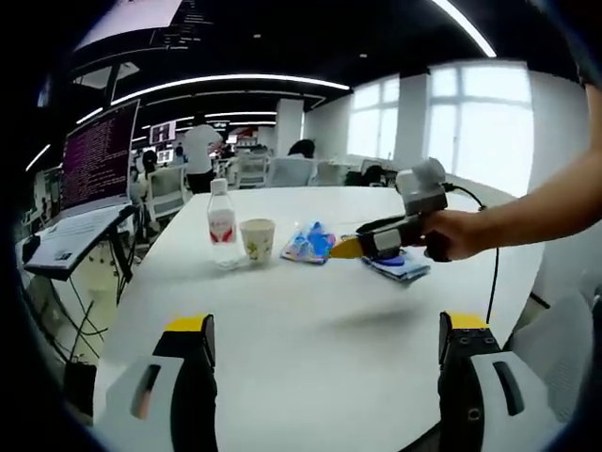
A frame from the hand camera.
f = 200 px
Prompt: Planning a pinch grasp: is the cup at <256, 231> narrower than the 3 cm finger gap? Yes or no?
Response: No.

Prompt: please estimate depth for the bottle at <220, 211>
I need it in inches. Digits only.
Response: 12.7

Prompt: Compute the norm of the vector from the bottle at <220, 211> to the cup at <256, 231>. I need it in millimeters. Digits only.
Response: 77

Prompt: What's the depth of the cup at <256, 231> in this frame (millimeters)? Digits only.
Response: 359

